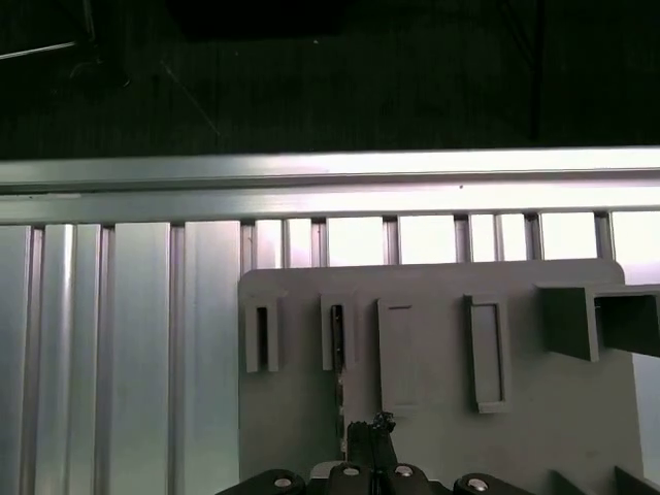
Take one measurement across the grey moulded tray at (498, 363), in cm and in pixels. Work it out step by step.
Physical size ≈ 20.8 cm
Edge pixels: (240, 377), (633, 377)
Size in the image = 633 − 240 = 393 px
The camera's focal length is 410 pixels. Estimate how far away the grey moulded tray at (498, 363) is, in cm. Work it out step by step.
Distance = focal length × physical size / size in the image = 410 × 20.8 / 393 = 21.7 cm
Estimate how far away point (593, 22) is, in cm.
103.9
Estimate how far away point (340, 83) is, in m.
1.016
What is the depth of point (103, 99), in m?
1.011
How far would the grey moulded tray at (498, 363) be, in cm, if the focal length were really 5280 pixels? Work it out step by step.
Distance = focal length × physical size / size in the image = 5280 × 20.8 / 393 = 279.5 cm
